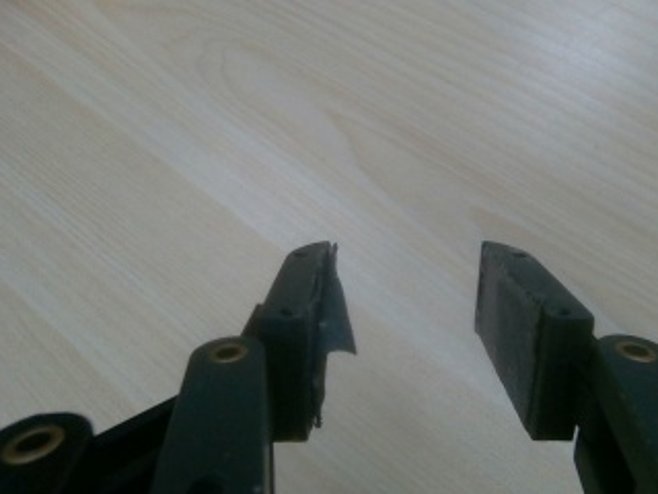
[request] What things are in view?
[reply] Two black gripper fingers, a wood-grain surface
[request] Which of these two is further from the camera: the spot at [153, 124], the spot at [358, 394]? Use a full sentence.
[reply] Given the spot at [153, 124] and the spot at [358, 394], the farther one from the lens is the spot at [153, 124].
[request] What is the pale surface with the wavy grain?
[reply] It is a wood-grain surface, probably a tabletop or floor.
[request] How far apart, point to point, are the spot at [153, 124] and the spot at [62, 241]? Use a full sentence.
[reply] Measured point to point, the spot at [153, 124] and the spot at [62, 241] are 2.7 inches apart.
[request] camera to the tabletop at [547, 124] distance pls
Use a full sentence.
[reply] The distance from the camera to the tabletop at [547, 124] is 8.3 inches.
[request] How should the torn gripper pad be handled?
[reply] Gently, without pulling the loose flap
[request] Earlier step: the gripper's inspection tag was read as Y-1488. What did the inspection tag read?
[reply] The inspection tag read Y-1488.
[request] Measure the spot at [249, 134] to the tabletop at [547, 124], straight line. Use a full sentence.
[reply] Taking depth into account, the spot at [249, 134] and the tabletop at [547, 124] are 5.7 inches apart.
